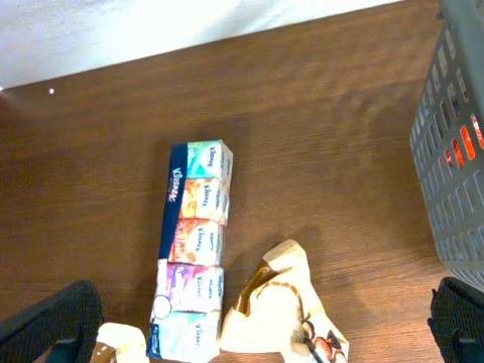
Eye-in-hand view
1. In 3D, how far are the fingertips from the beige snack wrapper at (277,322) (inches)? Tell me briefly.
The gap is 12.2 inches.
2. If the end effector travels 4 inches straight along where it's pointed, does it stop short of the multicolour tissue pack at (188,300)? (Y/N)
Y
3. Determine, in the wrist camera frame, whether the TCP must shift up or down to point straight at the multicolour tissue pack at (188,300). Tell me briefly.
Go down.
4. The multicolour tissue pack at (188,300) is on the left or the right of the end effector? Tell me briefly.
Left!
